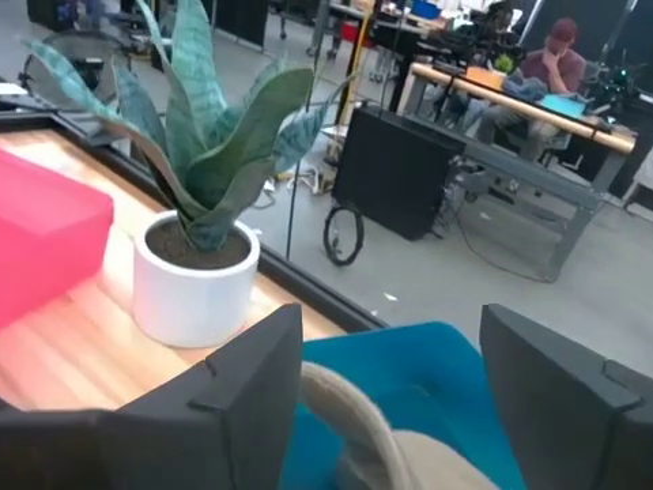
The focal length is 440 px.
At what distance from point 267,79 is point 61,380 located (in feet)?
0.806

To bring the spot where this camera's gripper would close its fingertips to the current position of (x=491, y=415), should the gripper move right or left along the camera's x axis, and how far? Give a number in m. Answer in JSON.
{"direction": "right", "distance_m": 0.100}

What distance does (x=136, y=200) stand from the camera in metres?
0.524

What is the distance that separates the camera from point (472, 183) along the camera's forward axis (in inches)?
99.30

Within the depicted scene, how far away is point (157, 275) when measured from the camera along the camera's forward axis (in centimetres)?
32.4

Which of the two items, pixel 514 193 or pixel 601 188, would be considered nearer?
pixel 601 188

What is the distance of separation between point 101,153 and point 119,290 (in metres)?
0.263

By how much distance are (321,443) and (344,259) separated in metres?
1.747

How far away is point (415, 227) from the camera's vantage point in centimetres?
229.8

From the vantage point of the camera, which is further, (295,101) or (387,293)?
(387,293)

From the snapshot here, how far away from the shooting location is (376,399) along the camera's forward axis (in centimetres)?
34.9

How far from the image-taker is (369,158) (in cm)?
227.1

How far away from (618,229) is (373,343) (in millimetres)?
3629

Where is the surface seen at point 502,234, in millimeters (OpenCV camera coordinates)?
(1072, -63, 2598)

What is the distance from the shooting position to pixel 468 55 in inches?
100.28

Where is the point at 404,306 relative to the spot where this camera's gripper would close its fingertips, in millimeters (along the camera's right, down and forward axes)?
(314, 242, 1724)

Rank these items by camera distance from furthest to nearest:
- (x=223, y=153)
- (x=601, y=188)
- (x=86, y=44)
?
(x=86, y=44)
(x=601, y=188)
(x=223, y=153)

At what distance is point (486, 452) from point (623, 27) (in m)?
3.951

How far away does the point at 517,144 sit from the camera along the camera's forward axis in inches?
109.75

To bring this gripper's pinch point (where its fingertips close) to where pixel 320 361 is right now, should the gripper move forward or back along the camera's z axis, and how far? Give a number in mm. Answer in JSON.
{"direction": "forward", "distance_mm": 195}

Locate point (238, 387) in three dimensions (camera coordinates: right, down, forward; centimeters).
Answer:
(-1.2, 2.0, 6.3)

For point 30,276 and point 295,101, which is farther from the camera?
point 30,276

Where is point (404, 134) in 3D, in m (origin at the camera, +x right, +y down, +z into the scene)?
(0.390, -0.550, 2.152)

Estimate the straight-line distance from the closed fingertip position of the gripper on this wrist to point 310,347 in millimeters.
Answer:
196

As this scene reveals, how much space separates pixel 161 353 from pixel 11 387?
9.3 centimetres

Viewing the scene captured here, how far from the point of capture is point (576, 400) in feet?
0.216

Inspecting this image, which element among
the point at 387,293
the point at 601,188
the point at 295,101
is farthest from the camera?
the point at 601,188
